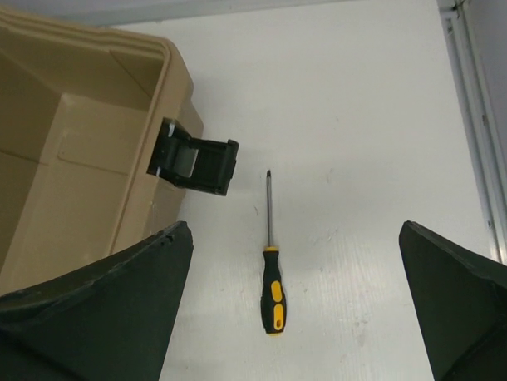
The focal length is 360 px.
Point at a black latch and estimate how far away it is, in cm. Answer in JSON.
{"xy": [192, 162], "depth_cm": 33.8}
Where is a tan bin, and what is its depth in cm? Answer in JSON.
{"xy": [65, 90], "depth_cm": 46.4}
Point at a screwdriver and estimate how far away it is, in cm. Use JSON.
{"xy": [273, 304], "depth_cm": 41.6}
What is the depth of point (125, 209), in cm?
28.8
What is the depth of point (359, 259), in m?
0.454
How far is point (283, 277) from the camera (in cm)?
44.9
